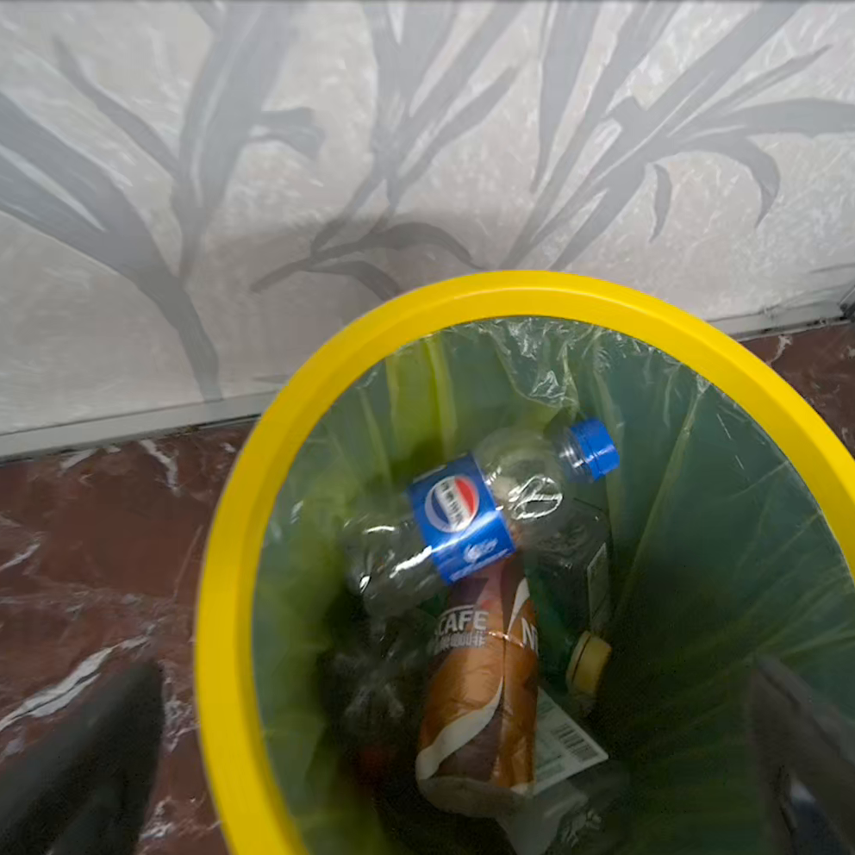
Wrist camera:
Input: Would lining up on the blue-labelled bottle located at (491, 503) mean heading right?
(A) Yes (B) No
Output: A
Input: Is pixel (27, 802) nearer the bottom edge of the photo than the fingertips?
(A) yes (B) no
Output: A
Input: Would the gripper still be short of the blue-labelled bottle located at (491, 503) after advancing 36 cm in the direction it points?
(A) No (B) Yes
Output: A
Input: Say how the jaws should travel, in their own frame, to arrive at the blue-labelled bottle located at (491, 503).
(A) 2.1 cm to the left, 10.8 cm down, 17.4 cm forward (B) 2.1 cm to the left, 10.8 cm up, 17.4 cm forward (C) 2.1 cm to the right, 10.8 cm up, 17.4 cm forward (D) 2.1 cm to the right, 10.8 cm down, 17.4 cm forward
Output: D
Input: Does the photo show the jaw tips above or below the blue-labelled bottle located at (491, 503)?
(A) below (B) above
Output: A
